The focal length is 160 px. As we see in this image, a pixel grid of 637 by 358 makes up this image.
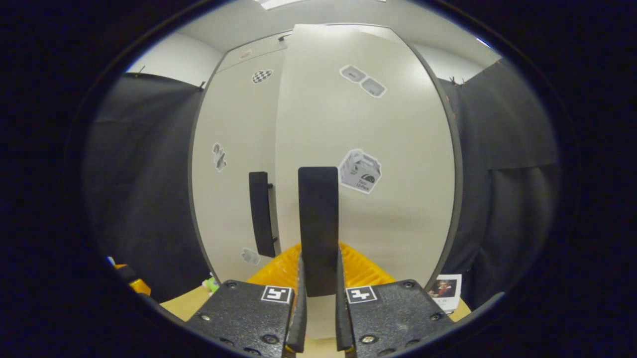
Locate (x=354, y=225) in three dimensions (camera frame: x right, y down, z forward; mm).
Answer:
(39, 55, 171)

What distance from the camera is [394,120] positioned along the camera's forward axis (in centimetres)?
17.4

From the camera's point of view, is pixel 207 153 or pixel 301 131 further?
pixel 207 153

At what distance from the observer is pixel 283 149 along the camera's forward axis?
165 millimetres

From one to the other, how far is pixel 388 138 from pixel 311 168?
0.377 feet

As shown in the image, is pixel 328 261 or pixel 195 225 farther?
pixel 195 225

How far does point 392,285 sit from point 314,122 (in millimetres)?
183

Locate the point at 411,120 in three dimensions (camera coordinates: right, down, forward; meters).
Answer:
(0.124, -0.096, 0.174)

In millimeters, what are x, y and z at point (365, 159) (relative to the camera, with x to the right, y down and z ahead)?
(51, -29, 173)

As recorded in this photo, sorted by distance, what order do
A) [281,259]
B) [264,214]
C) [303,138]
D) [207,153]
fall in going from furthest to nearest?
[207,153], [264,214], [303,138], [281,259]

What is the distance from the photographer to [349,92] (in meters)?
0.172

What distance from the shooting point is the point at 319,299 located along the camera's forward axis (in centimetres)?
15.1

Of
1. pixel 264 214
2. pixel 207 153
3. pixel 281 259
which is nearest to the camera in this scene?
pixel 281 259

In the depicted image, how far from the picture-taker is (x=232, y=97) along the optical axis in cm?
25.4

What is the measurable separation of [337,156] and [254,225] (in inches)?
6.30

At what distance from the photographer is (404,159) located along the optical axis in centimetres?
17.4

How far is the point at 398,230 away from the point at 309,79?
0.821 feet

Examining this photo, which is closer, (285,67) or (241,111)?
(285,67)

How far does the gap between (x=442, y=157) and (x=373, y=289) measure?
0.690ft

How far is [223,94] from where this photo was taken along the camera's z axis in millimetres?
257

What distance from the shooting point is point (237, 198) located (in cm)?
25.6

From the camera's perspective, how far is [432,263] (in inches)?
6.96

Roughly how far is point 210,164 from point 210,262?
0.936 ft
